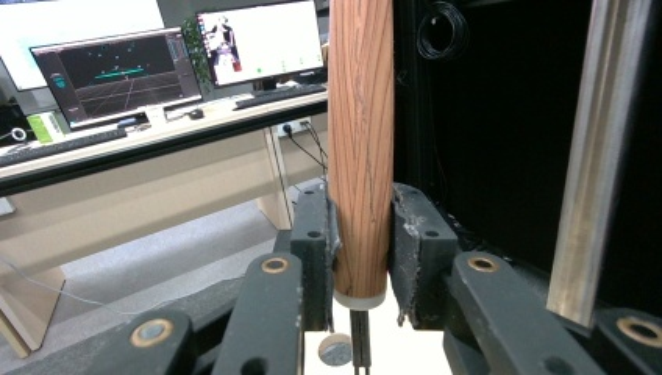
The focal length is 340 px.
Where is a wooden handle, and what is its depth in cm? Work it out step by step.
Location: (361, 17)
Opposite edges: (330, 154), (392, 154)
Size in the image = 392 − 330 = 62 px
Real size ≈ 1.7 cm
Depth = focal length × real size / size in the image = 340 × 1.7 / 62 = 9.3 cm
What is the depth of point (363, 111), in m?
0.090
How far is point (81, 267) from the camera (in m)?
2.116
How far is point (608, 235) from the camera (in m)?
0.142
